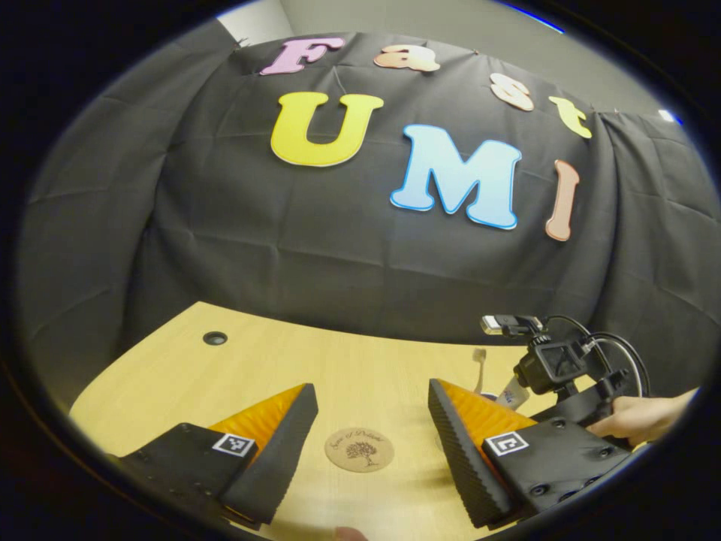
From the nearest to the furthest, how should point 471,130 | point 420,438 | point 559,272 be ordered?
point 420,438 < point 471,130 < point 559,272

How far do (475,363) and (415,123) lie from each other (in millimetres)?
860

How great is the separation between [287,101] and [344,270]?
0.73m

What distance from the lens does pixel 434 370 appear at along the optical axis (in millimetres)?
497

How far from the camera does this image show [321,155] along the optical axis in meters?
0.66

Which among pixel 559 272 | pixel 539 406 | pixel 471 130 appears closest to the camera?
pixel 539 406

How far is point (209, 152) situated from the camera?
24.97 inches

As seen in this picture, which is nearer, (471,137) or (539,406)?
(539,406)

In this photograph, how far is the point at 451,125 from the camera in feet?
2.03

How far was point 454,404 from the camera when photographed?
10.2 centimetres

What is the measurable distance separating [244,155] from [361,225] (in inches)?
19.64

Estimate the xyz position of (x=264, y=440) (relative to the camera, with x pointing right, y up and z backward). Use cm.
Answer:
(-4.4, -8.5, -7.3)

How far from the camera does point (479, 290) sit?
0.71m

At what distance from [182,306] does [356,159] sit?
0.85 metres

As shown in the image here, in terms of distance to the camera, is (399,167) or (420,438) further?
(399,167)

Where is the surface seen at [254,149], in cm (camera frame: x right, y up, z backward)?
(-36.4, 46.0, -64.6)

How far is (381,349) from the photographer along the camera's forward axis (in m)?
0.57

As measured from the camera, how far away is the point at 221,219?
0.67 m

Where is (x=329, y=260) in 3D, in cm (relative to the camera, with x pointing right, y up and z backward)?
(-9.3, 3.4, -70.0)

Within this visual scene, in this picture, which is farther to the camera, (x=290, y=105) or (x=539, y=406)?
(x=290, y=105)

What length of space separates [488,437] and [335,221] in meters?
0.68

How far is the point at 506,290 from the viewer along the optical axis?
0.71m

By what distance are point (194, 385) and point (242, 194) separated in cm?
63.3
